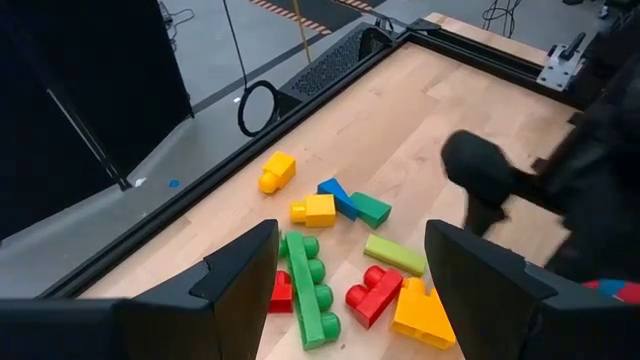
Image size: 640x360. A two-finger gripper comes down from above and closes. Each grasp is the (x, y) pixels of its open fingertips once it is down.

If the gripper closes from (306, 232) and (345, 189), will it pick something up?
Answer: Yes

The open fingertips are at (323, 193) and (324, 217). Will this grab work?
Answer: No

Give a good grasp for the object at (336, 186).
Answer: [[305, 234], [319, 181]]

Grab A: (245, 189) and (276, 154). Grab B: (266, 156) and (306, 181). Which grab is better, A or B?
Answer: B

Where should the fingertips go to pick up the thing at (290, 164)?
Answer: [[261, 170], [291, 186]]

